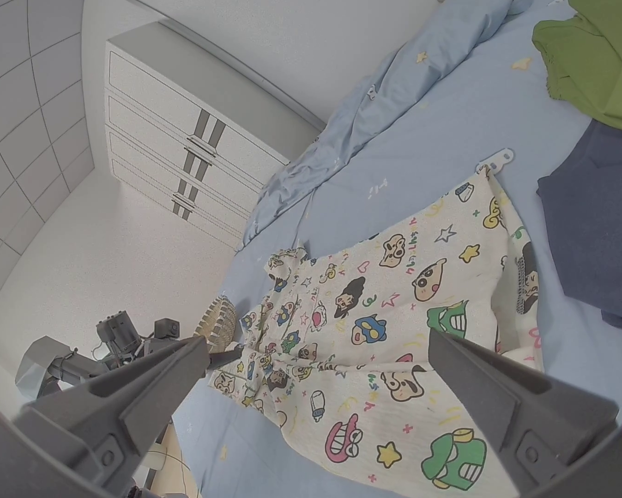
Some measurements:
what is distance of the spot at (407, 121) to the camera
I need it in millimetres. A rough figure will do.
465 mm
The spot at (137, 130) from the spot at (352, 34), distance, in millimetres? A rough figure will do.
1695 mm
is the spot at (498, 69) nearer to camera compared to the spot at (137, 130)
Yes
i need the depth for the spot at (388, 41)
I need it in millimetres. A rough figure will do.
1066 mm
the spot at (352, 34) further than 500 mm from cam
Yes
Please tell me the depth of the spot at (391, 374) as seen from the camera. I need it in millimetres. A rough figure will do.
203 mm
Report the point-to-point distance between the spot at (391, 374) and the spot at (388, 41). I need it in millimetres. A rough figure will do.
1636 mm
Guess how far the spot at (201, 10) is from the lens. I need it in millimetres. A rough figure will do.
1050 mm
